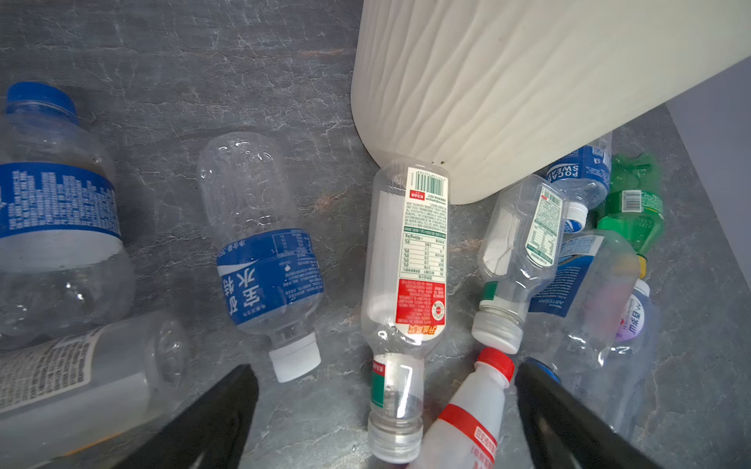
> If a curtain were drawn across the photo starting from the left edge, would the green-white label located at (x=546, y=223) be hidden before the centre is?
no
> When the red-white label located at (x=421, y=301) and the green-white label located at (x=546, y=223) are slid together sideways, which edge of the green-white label located at (x=546, y=223) makes contact, right or left?
left
